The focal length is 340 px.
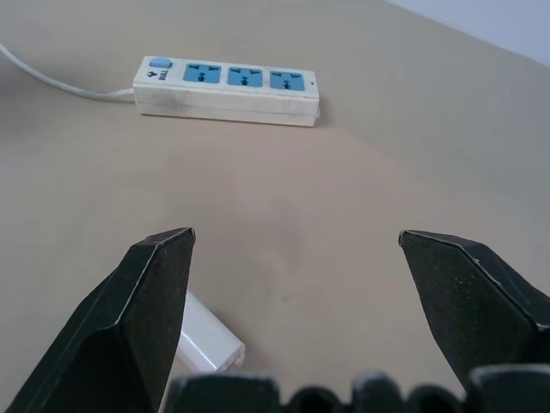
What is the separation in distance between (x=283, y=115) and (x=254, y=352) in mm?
221

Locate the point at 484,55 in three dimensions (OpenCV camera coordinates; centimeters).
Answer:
(32.7, -23.0, 51.0)

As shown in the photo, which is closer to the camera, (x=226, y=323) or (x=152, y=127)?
(x=226, y=323)

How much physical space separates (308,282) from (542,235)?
21.2cm

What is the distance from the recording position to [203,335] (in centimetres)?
17.6

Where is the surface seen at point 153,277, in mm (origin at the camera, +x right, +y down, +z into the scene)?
(-24, 15, 70)

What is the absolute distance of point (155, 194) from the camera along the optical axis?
0.266m

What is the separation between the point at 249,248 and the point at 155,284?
173mm

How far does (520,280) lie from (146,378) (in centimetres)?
7.5

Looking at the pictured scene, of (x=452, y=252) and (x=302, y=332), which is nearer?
(x=452, y=252)

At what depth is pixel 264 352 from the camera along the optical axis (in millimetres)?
195

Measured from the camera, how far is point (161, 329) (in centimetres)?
7.3

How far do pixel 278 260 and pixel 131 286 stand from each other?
7.06 inches

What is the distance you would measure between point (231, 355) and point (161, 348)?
0.111m

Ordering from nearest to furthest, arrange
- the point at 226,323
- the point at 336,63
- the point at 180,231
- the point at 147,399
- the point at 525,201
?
the point at 147,399 < the point at 180,231 < the point at 226,323 < the point at 525,201 < the point at 336,63

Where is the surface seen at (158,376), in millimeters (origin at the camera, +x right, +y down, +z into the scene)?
(-23, 36, 70)

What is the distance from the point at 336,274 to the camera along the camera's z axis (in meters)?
0.236

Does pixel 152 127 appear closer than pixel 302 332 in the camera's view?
No

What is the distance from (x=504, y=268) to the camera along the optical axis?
0.225ft

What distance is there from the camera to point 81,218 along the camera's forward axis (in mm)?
242

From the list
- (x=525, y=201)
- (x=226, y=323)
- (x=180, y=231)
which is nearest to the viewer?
(x=180, y=231)

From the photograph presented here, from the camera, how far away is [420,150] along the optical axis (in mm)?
340

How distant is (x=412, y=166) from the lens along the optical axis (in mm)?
322
